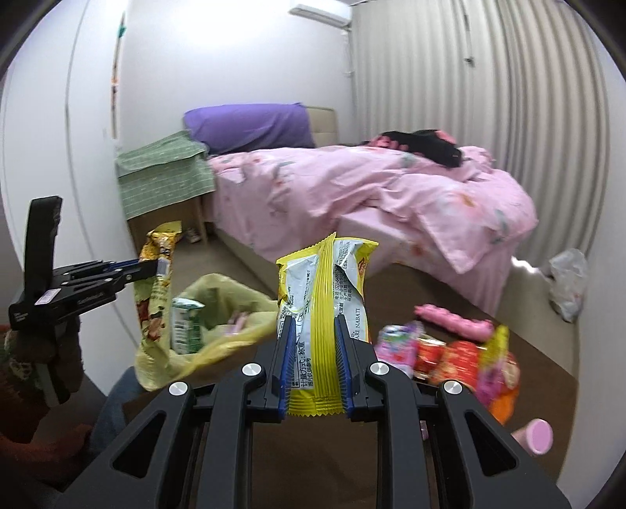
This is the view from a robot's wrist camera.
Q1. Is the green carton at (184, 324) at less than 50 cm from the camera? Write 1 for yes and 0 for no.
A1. 1

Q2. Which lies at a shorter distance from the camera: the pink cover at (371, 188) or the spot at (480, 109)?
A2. pink cover at (371, 188)

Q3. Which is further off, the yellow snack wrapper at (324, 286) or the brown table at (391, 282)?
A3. brown table

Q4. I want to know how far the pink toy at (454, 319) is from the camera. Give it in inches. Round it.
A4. 14

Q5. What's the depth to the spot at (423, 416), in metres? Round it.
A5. 0.06

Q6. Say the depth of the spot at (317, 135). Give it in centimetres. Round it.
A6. 221

